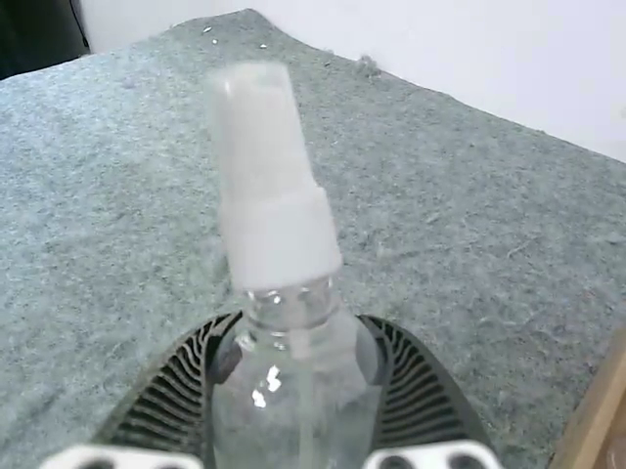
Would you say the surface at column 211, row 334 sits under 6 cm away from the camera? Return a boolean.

False

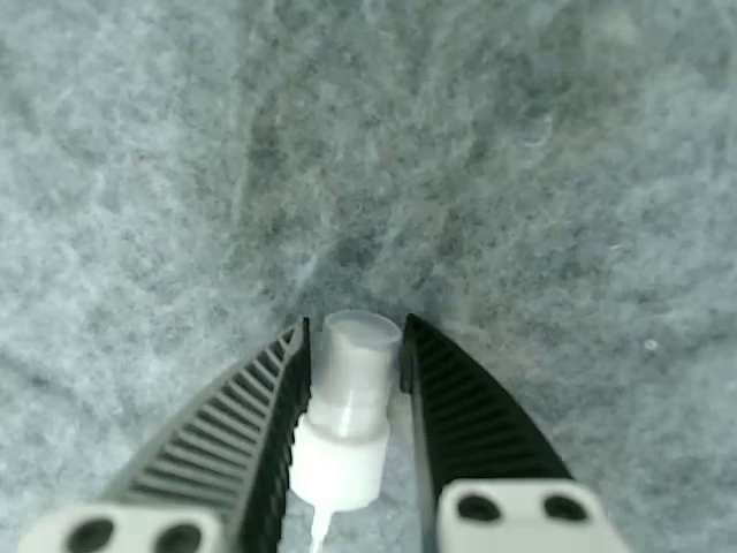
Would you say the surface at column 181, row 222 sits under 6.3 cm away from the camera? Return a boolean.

False

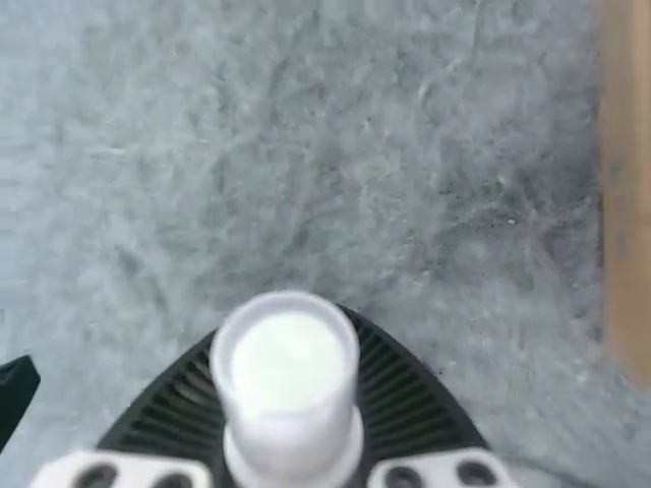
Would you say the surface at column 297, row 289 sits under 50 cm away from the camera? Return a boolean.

True

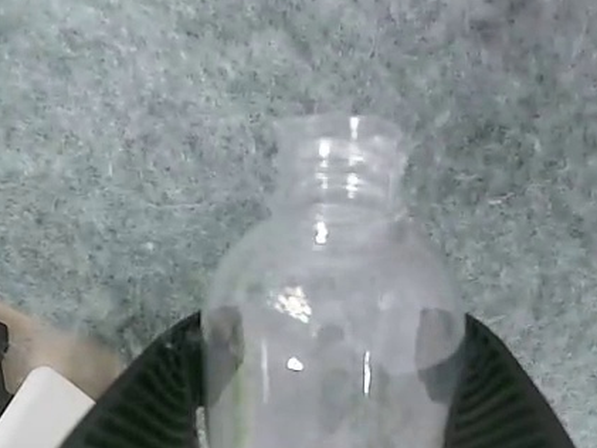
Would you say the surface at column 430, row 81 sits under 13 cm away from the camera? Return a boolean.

False

